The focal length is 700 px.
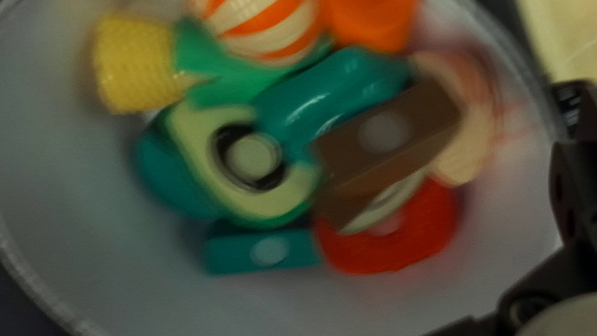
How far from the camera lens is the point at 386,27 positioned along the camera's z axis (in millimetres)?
236

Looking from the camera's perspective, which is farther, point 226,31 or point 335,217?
point 335,217

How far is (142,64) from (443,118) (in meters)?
0.108

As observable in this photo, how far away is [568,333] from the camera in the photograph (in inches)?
2.81

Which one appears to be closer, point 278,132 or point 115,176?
point 278,132

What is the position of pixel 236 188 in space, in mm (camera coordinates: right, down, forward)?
(-23, 8, 278)

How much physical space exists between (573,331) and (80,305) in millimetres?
226

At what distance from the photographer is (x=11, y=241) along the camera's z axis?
0.827ft

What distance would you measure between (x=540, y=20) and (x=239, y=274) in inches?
7.58

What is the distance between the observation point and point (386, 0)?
0.776 feet

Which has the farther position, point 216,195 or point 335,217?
point 216,195

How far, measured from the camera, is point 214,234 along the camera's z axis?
11.81 inches

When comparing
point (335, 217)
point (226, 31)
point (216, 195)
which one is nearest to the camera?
point (226, 31)

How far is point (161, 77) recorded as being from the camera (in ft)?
0.843

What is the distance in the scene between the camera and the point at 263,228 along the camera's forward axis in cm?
29.7

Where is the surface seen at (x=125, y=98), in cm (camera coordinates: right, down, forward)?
(-6.1, -2.5, 26.1)

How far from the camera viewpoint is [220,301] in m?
0.303

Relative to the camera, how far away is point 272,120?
0.828 ft

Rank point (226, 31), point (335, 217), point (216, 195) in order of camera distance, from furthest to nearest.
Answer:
point (216, 195) → point (335, 217) → point (226, 31)

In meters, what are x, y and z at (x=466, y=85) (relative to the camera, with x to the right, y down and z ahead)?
(0.060, -0.030, 0.241)

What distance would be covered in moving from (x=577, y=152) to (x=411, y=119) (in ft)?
0.341

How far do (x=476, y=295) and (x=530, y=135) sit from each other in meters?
0.071

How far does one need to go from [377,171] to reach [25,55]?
11.7 cm
